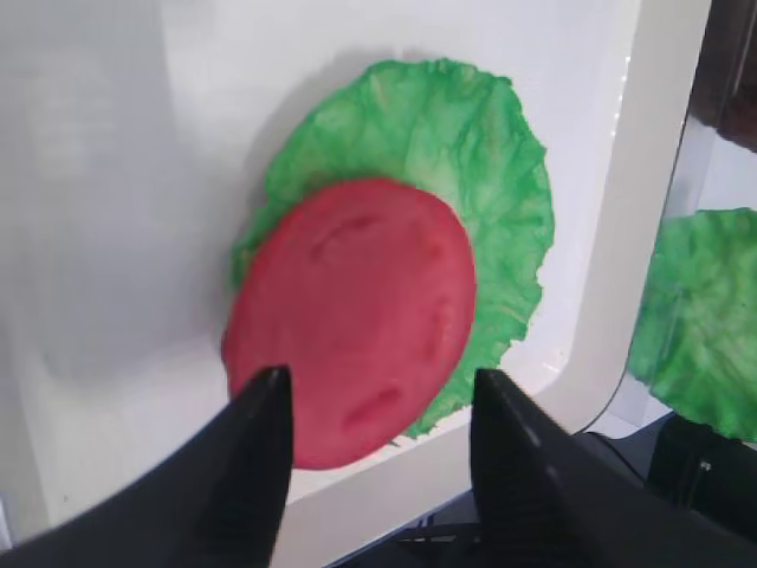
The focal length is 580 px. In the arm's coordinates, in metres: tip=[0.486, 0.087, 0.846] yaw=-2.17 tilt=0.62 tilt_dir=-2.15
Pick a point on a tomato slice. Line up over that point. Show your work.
Tomato slice: at (355, 318)
Spot straight below the gripper: (318, 341)
Gap right in the picture: about 0.009 m
Gap up in the picture: about 0.004 m
Picture right, in the arm's axes = (cos(yaw), sin(yaw)) = (cos(-2.17), sin(-2.17)) = (-0.564, -0.826)
Picture up, in the arm's axes = (-sin(yaw), cos(yaw)) = (0.826, -0.564)
Move = gap right * picture right + gap up * picture up = 0.009 * (-0.564, -0.826) + 0.004 * (0.826, -0.564) = (-0.002, -0.010) m
New position = tip + move = (0.486, 0.087) + (-0.002, -0.010) = (0.484, 0.077) m
Length of the move = sqrt((-0.002)^2 + (-0.010)^2) = 0.010 m
Lined up before the move (within 0.02 m)? 0.010 < 0.02, so yes
